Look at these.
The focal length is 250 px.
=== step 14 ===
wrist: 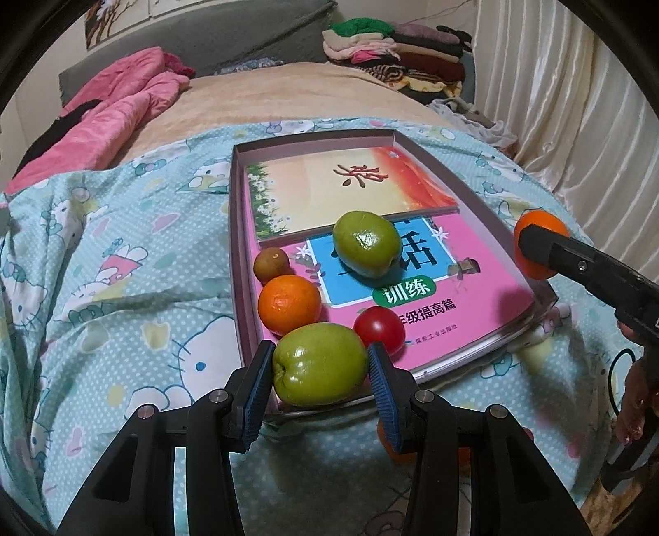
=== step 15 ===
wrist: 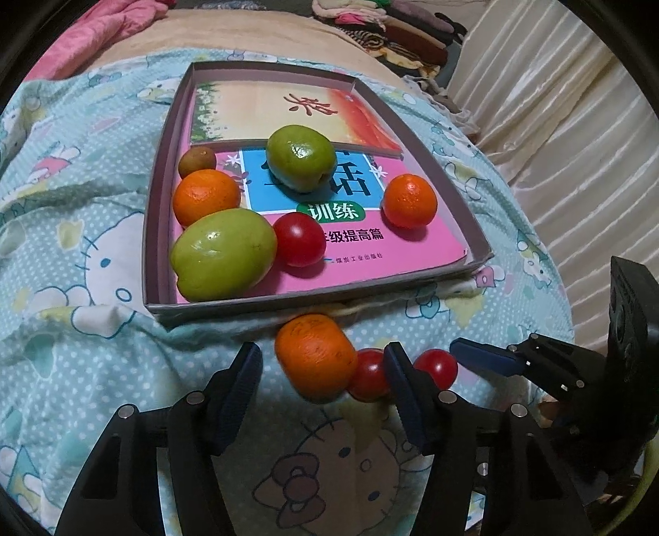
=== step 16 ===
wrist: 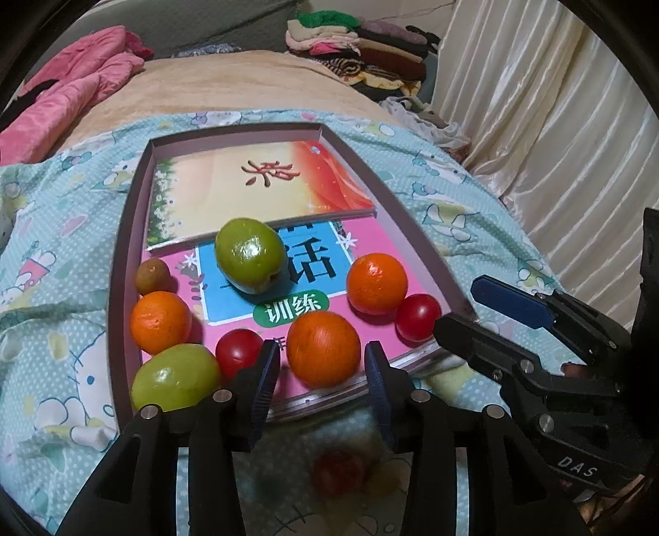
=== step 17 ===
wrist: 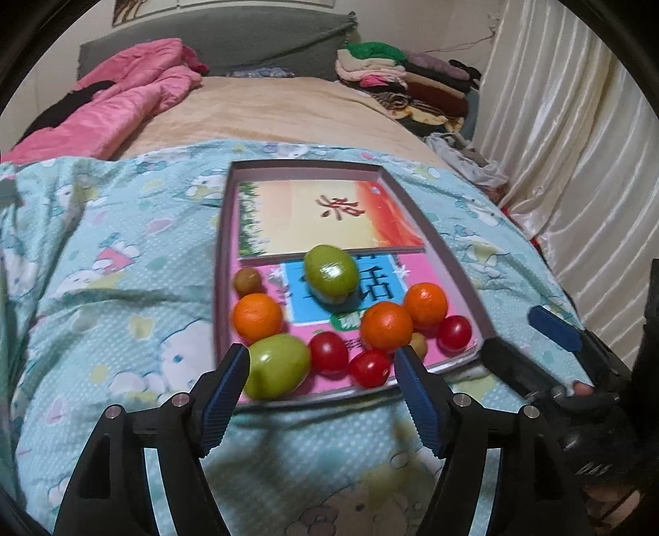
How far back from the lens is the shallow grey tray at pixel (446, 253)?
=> approximately 251 millimetres
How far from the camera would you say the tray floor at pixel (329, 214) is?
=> approximately 279 millimetres
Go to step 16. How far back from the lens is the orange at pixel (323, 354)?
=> approximately 107 millimetres
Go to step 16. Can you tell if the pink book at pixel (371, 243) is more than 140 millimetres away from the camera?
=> yes
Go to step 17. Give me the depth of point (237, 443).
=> approximately 132 millimetres
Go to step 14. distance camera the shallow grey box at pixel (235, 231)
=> approximately 182 millimetres
